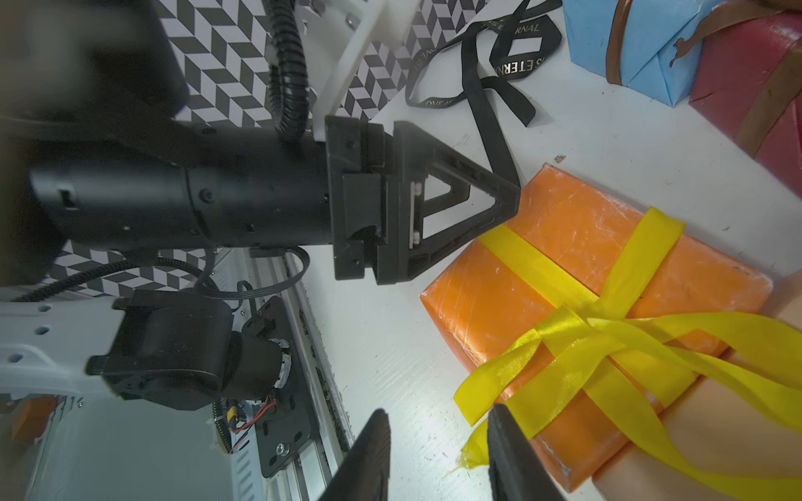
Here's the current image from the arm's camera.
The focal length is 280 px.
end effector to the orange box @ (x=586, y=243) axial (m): 0.089
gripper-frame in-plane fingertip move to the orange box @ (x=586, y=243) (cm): 9.3 right; 2.3 up
